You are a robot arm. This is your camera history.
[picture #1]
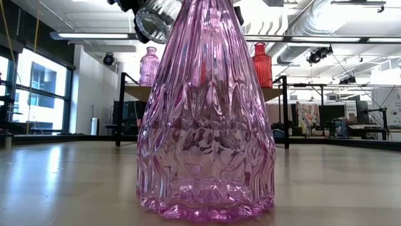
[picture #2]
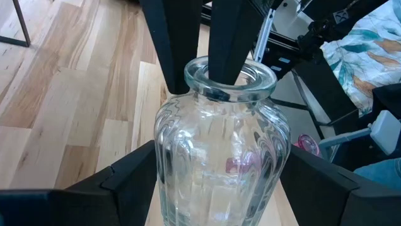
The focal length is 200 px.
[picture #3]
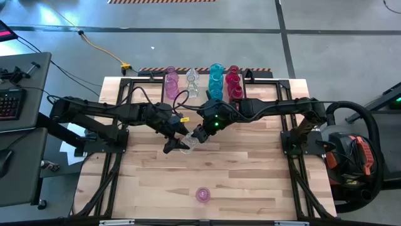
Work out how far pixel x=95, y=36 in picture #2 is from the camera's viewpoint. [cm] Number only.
40.7

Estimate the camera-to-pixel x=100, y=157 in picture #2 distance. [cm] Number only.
29.5

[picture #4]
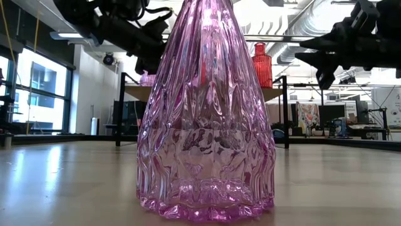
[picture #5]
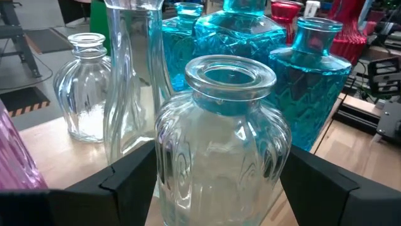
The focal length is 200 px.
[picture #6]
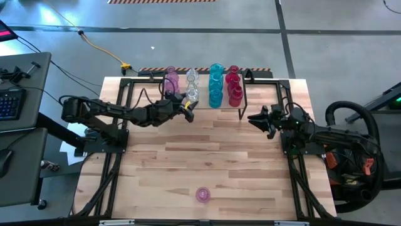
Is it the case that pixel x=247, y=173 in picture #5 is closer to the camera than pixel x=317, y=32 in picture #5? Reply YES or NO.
YES.

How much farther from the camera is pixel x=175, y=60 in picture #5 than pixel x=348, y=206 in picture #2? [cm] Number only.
18.1

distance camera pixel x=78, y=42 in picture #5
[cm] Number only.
15.4

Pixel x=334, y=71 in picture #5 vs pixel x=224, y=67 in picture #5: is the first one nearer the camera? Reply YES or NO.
NO.

